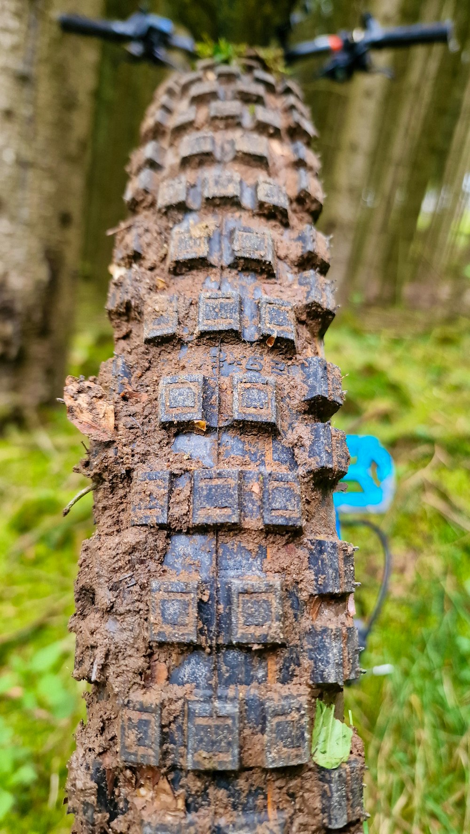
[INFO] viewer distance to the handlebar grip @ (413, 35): 109.5 centimetres
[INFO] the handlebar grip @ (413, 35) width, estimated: 3.2 centimetres
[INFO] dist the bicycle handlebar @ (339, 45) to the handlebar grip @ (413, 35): 12.8 centimetres
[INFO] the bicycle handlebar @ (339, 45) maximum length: 67.6 centimetres
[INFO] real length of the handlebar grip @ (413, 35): 14.4 centimetres
